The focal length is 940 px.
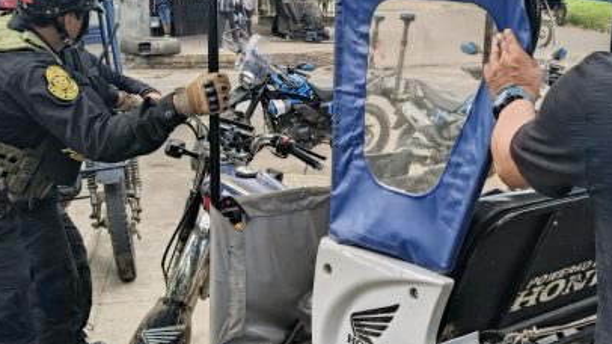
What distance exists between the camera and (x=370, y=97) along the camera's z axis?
2.82m

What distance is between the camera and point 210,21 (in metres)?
3.59

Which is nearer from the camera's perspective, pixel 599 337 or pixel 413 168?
pixel 599 337

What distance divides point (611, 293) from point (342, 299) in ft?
4.42

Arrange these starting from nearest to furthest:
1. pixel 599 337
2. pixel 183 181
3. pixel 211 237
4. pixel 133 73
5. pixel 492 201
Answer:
pixel 599 337 < pixel 492 201 < pixel 211 237 < pixel 183 181 < pixel 133 73

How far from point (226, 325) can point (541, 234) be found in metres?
1.39

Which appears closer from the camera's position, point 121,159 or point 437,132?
point 437,132

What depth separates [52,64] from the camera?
130 inches

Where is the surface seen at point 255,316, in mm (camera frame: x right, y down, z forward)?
(-202, 582, 3811)

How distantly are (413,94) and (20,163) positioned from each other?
155 centimetres

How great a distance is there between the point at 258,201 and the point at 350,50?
1021mm

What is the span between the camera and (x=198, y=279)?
396 centimetres

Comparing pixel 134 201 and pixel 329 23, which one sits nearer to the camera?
pixel 134 201

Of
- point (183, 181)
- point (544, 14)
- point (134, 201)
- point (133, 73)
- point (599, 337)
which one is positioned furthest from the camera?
point (133, 73)

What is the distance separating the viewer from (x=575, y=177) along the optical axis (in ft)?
5.12

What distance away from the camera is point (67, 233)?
429 cm

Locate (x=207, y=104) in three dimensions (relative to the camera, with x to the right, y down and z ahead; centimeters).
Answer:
(-32, -22, 309)

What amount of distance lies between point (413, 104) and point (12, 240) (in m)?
1.63

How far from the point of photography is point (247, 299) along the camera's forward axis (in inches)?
148

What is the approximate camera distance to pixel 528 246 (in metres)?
2.84

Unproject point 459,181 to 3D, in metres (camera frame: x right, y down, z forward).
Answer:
(0.41, 0.03, 2.49)

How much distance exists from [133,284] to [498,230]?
3674mm

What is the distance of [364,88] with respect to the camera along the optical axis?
282 cm
